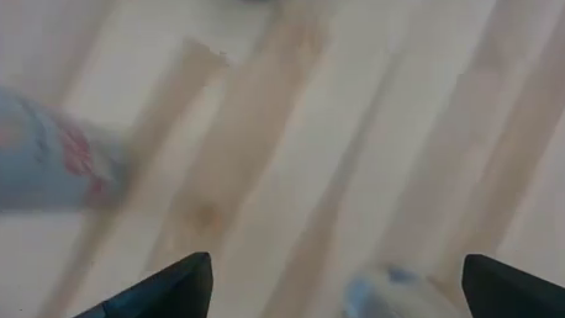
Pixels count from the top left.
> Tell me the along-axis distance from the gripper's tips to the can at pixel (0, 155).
1.8 inches
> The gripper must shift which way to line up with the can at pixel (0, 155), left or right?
left
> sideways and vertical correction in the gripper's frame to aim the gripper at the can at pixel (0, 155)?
left 4.7 inches and up 0.8 inches
